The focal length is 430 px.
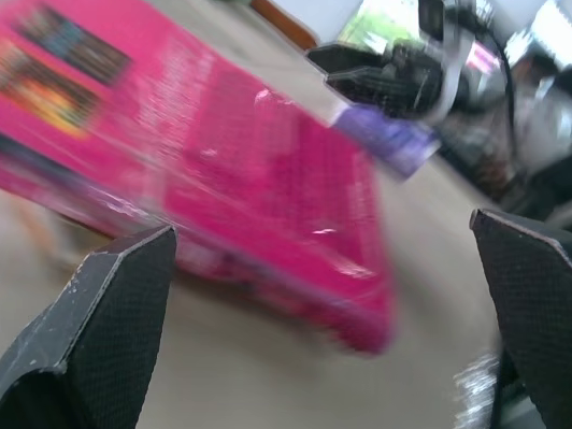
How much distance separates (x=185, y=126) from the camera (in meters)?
0.206

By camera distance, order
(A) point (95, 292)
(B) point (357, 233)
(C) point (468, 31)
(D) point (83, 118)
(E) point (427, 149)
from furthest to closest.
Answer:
1. (E) point (427, 149)
2. (C) point (468, 31)
3. (B) point (357, 233)
4. (D) point (83, 118)
5. (A) point (95, 292)

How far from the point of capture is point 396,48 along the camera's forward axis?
345mm

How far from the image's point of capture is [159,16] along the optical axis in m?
0.251

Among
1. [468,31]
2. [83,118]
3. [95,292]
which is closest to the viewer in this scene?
[95,292]

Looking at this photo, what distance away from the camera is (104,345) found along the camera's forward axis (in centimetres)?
6.5

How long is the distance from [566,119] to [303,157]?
26.4 cm

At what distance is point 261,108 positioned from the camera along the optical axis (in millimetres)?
264

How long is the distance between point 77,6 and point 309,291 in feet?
0.583

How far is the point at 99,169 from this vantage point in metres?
0.157

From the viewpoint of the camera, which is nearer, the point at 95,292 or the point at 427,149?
the point at 95,292

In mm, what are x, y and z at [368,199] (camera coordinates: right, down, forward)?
(52, -10, 270)

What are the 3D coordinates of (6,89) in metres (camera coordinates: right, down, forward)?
(-0.100, -0.045, 0.151)

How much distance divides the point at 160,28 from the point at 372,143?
0.291m

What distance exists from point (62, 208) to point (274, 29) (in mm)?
554

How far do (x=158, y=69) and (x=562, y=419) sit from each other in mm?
217

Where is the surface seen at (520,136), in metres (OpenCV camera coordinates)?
(0.209, -0.070, 0.377)

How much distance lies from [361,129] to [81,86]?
34.5cm

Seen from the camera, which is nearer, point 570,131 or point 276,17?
point 570,131

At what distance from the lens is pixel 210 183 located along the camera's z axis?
0.192m

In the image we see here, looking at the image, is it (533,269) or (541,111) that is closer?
(533,269)

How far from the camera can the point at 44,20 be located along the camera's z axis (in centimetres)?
18.6

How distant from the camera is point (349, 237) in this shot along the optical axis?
0.232m
